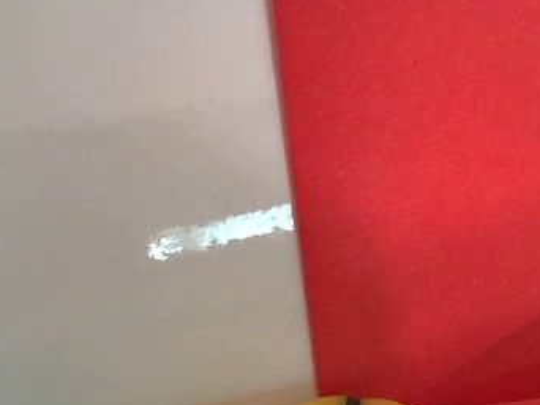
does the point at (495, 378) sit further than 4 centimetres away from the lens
Yes
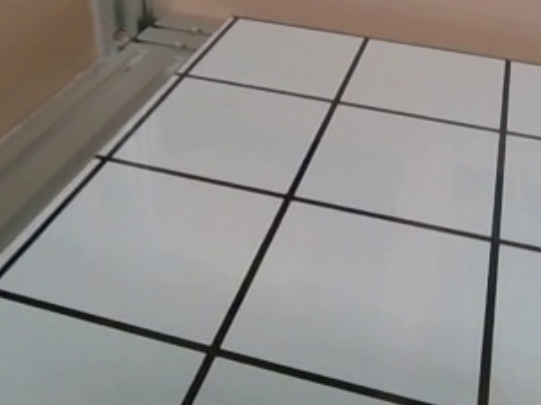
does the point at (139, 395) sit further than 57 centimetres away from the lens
No
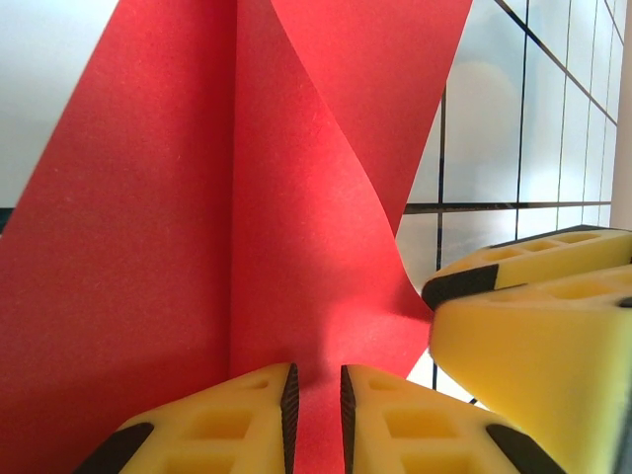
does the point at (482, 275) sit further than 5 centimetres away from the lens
Yes
